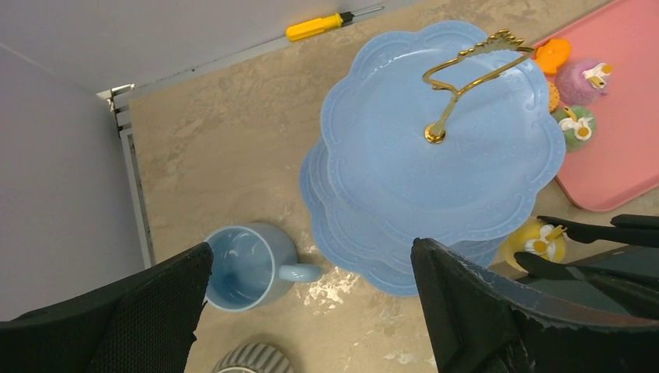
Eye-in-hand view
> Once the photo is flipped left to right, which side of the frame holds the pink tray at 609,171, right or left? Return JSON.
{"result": "left"}
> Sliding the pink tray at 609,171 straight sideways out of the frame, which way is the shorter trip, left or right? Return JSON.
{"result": "right"}
